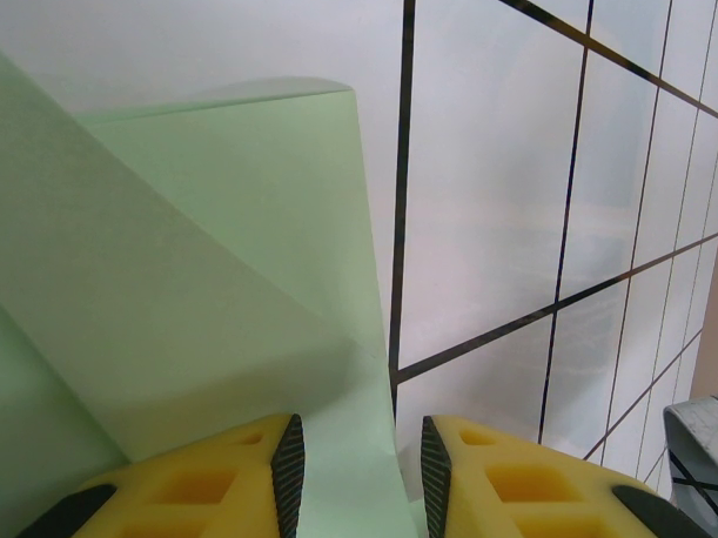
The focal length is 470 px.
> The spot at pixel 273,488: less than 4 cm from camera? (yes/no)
No
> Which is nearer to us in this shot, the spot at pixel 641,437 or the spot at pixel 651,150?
The spot at pixel 651,150, by the look of it.
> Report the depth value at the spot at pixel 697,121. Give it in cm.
Around 30.9 cm.
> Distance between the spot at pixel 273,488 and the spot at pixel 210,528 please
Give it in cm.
Straight line: 1.5 cm.
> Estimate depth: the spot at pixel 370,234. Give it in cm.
About 10.4 cm from the camera.
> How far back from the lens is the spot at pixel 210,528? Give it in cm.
Close to 5.4 cm.
